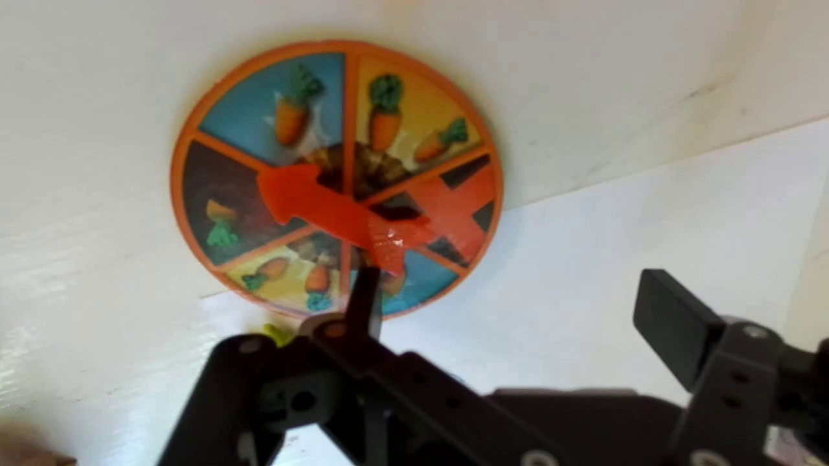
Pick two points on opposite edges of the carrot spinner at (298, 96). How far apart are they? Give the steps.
Actual span ~ 2.1 cm
Edge pixels: (279, 141), (310, 71)
Span in the image = sqrt((310 - 279)**2 + (141 - 71)**2) = 77 px
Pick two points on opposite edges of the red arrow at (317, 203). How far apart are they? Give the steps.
Actual span ~ 5.2 cm
Edge pixels: (257, 176), (414, 246)
Span in the image = sqrt((414 - 257)**2 + (246 - 176)**2) = 172 px
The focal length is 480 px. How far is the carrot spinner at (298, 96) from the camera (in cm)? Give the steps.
Depth = focal length * actual span / span in the image = 480 * 2.1 / 77 = 13.1 cm
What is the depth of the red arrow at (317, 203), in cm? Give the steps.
Depth = focal length * actual span / span in the image = 480 * 5.2 / 172 = 14.5 cm
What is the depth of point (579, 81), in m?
0.13
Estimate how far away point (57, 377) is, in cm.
17.2
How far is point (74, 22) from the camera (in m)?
0.11
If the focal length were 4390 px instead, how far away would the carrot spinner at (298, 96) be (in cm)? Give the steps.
Depth = focal length * actual span / span in the image = 4390 * 2.1 / 77 = 119.7 cm
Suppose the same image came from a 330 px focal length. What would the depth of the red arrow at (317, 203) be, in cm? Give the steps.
Depth = focal length * actual span / span in the image = 330 * 5.2 / 172 = 10.0 cm
